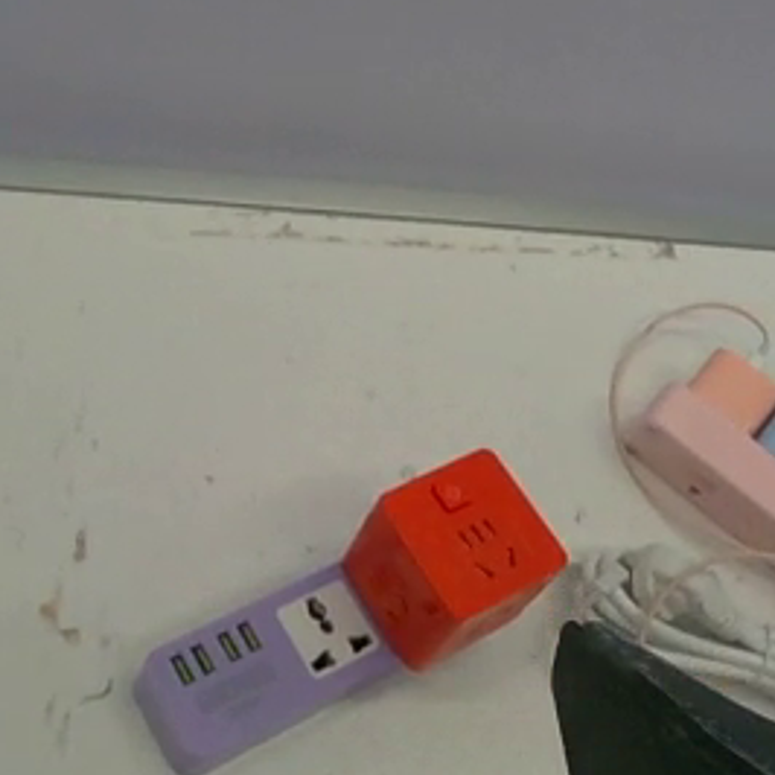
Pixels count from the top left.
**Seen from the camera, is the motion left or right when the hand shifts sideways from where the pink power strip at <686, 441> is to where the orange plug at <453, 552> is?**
left

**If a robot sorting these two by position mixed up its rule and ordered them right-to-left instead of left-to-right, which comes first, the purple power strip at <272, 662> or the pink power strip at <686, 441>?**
the pink power strip

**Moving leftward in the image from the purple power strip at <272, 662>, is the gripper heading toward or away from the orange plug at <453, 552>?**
away from

